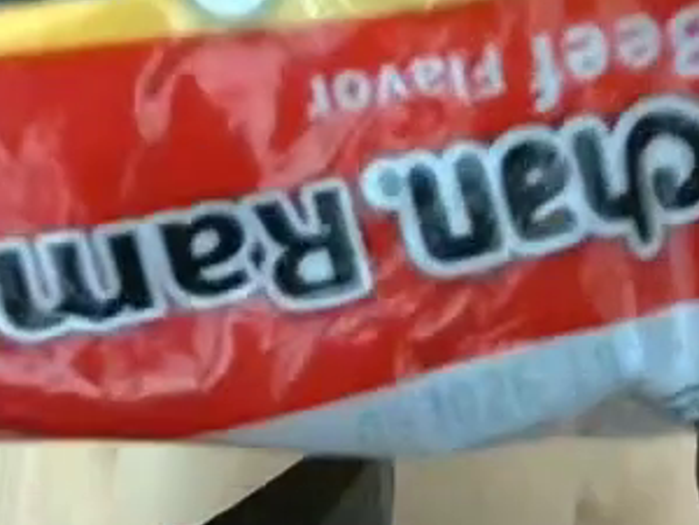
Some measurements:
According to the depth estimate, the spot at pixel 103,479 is 152 millimeters from the camera.
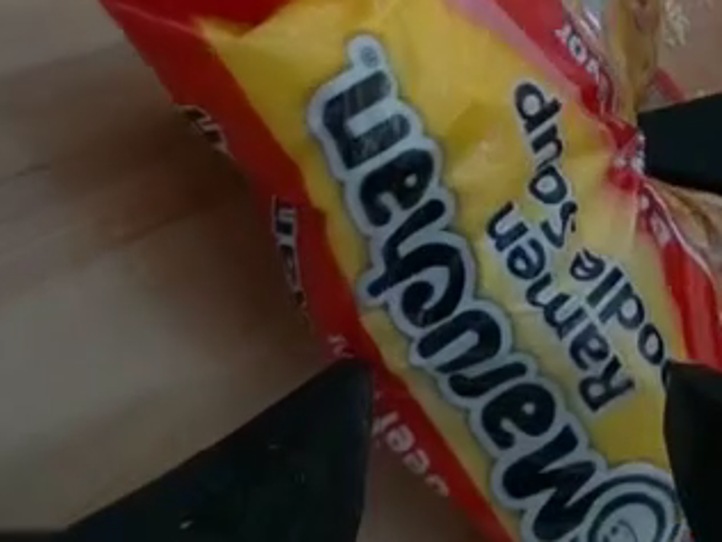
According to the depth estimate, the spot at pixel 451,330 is 105 millimeters from the camera.
